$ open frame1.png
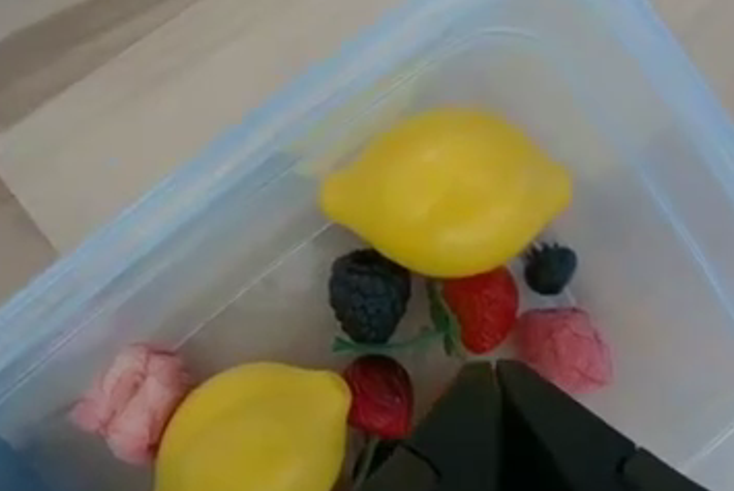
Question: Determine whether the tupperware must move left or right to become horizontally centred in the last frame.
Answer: Left.

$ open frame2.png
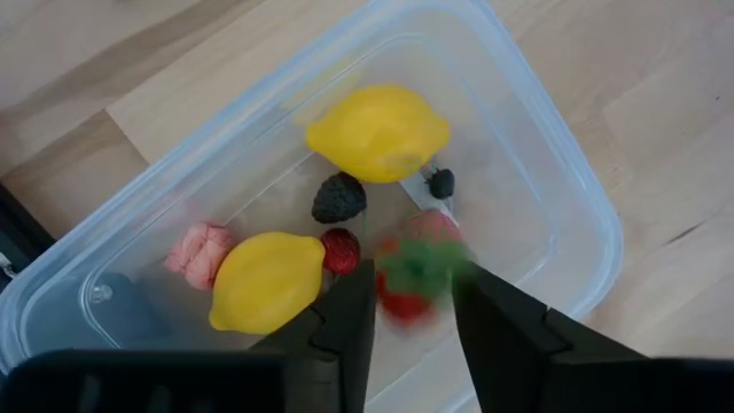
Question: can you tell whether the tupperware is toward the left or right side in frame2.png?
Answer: Right.

